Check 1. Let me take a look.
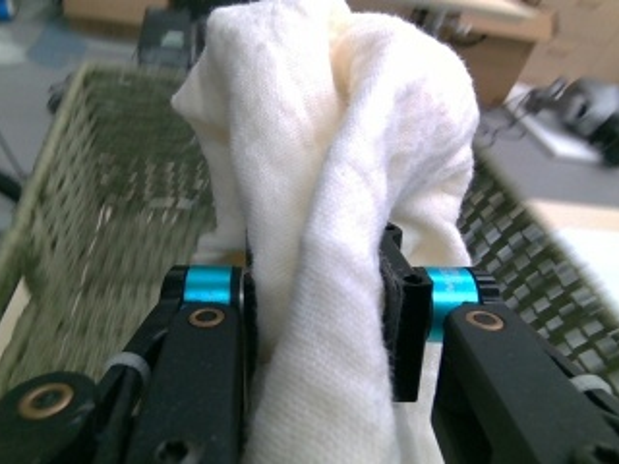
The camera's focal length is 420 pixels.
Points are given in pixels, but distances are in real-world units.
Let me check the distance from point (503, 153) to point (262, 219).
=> 224.5 cm
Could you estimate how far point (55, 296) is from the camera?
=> 21.4 cm
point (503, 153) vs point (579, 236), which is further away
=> point (503, 153)
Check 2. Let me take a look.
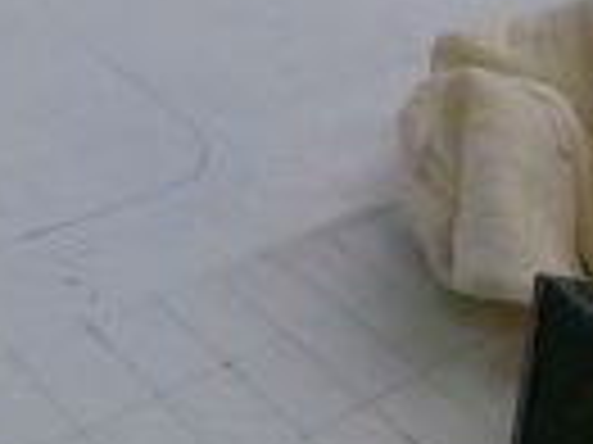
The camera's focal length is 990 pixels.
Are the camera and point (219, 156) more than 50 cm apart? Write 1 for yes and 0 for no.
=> 0
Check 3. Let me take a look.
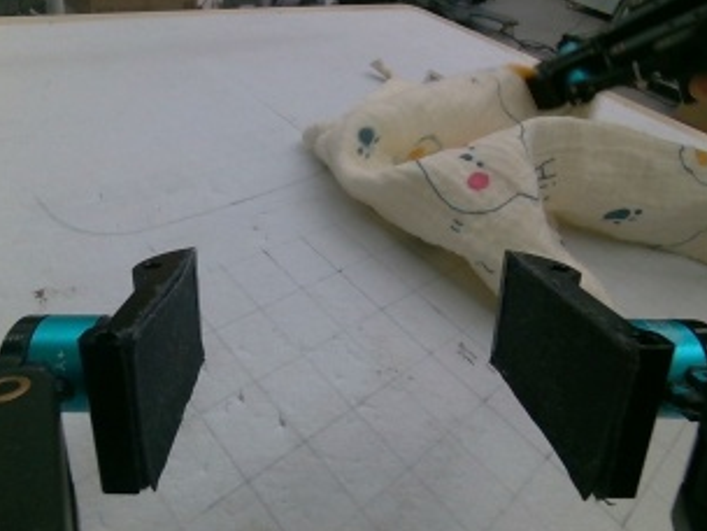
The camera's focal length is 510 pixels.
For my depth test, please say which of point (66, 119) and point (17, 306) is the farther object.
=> point (66, 119)
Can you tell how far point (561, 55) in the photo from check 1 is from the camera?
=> 266.6 cm
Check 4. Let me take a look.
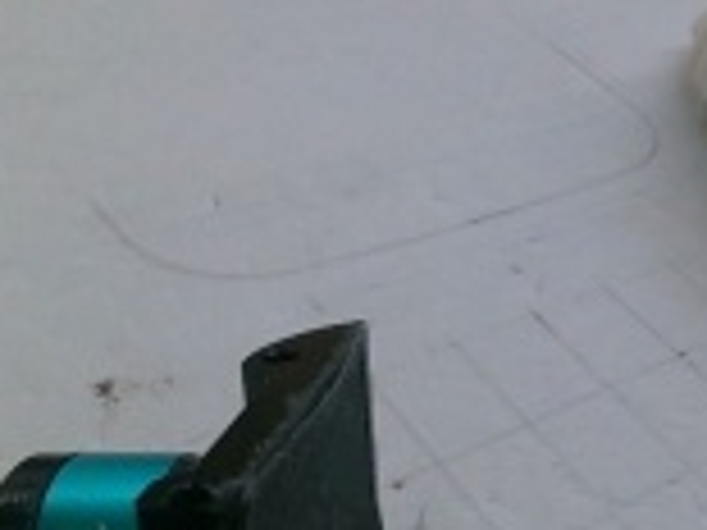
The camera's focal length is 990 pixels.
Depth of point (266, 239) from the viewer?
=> 21.7 cm
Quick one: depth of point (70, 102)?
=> 25.5 cm
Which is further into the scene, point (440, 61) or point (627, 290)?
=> point (440, 61)
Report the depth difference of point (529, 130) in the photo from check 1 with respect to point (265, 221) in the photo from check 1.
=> 223.5 cm
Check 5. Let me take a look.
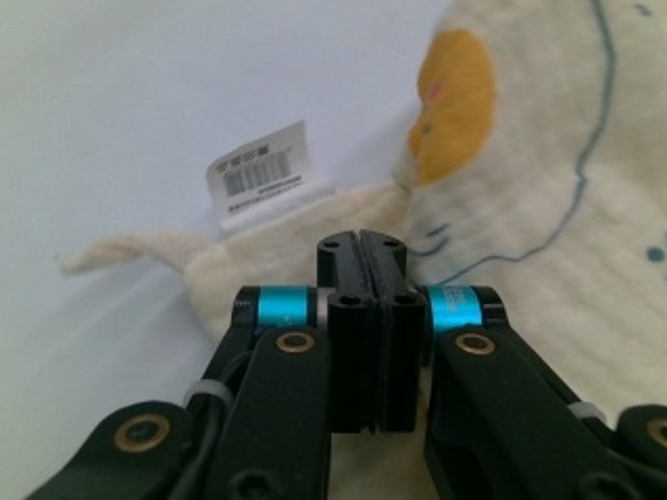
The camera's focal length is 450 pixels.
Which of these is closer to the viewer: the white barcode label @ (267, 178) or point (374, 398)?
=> point (374, 398)
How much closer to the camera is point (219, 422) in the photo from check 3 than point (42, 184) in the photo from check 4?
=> 8.7 cm
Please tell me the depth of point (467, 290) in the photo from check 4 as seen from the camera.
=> 20.7 cm
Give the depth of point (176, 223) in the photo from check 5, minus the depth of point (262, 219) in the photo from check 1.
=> 4.2 cm
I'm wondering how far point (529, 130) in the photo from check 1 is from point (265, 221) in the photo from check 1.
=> 258.2 cm
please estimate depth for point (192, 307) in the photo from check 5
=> 10.8 cm
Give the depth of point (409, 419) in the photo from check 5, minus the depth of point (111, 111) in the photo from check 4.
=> -17.5 cm
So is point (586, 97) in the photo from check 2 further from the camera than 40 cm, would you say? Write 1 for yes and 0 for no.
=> 0
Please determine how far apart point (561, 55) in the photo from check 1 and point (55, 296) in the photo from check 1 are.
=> 317.1 cm
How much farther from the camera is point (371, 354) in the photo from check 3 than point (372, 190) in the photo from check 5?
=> 6.0 cm
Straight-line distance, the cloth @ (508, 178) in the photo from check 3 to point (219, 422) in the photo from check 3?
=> 14.5 cm
